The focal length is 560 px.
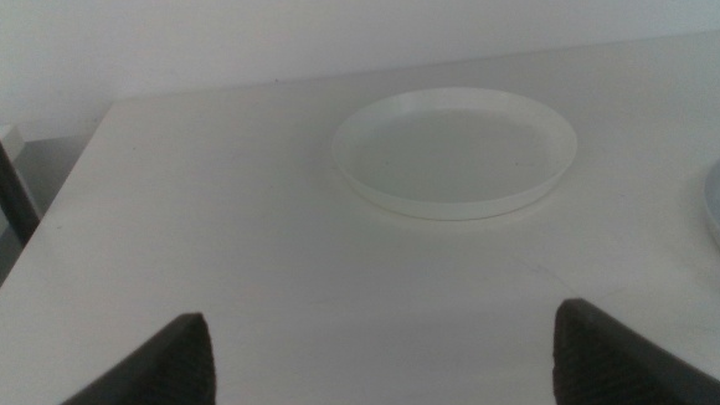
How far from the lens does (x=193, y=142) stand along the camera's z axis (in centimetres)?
51.8

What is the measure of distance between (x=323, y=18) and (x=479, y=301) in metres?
0.373

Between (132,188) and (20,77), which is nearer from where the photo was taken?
(132,188)

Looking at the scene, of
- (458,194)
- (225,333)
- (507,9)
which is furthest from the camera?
(507,9)

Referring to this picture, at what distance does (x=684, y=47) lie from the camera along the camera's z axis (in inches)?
23.17

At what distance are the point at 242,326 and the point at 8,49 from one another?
44.7cm

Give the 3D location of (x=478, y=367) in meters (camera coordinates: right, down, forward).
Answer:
(0.059, 0.082, 0.278)

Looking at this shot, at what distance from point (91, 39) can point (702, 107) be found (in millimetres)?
577

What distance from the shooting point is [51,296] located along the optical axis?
14.10 inches

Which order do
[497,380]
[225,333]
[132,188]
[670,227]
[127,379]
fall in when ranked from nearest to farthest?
[127,379] < [497,380] < [225,333] < [670,227] < [132,188]

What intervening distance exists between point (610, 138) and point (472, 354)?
0.253m

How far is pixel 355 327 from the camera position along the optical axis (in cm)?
30.9

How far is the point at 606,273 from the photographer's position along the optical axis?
0.322m

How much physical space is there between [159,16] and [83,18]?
73mm

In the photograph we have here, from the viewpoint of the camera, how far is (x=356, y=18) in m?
0.579

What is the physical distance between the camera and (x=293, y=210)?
0.411 m

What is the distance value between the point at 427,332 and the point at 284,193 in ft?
0.584

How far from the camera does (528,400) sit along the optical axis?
10.20 inches

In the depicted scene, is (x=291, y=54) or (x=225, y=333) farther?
(x=291, y=54)

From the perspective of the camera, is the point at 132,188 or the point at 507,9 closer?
the point at 132,188

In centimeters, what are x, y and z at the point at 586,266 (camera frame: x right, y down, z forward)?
(13.4, 3.8, 32.9)

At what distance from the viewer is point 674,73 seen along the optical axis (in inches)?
21.17

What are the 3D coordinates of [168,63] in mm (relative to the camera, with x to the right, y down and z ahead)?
(-199, -144, 594)
